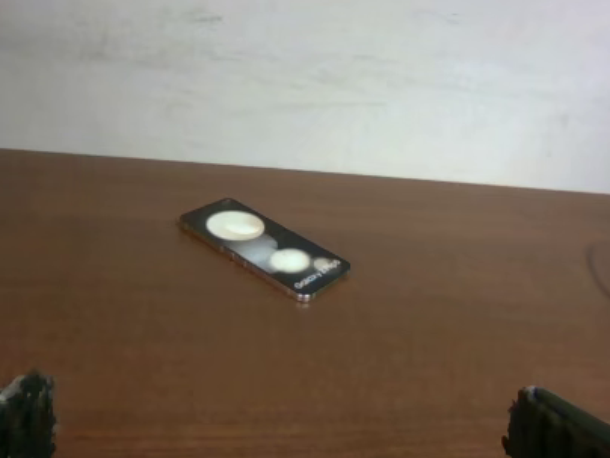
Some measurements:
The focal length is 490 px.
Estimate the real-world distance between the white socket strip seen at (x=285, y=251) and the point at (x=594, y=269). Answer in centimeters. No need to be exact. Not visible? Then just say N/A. N/A
Give me the range from the camera to the black phone. Answer in centimeters. No need to be exact. Not visible? Then just say N/A. 45cm.
Compare the depth of the point at (x=440, y=170) and the point at (x=571, y=262); which is closer to the camera? The point at (x=571, y=262).
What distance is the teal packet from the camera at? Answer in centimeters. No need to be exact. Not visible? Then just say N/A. N/A
